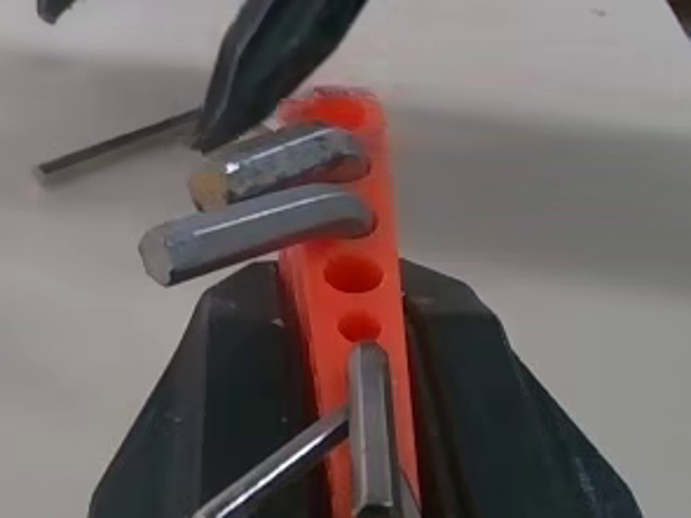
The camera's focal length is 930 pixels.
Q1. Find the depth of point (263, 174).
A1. The camera is 8.1 centimeters from point (263, 174).

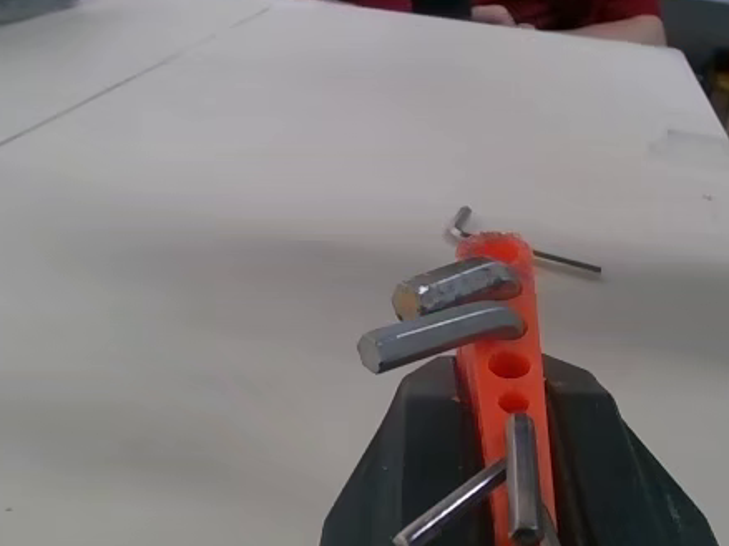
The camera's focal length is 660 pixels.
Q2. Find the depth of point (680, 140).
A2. The camera is 40.2 centimeters from point (680, 140).

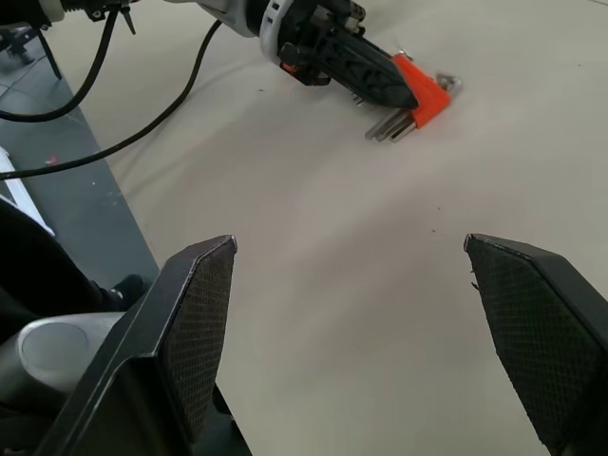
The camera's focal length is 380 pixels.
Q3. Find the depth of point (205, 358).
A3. The camera is 7.3 centimeters from point (205, 358).

